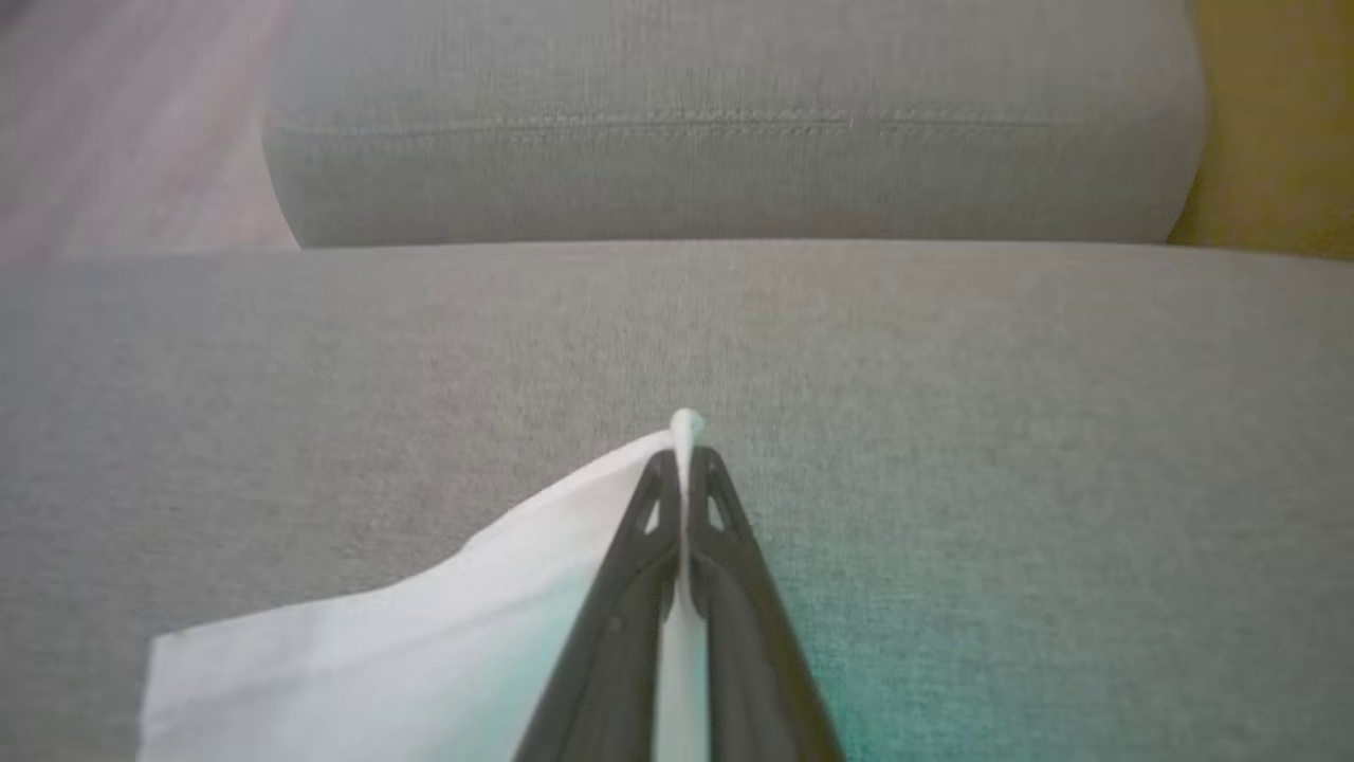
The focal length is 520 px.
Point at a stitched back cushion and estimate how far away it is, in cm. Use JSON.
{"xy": [730, 127], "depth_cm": 24.8}
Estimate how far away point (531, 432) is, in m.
0.146
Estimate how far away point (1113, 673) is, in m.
0.109
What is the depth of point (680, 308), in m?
0.168
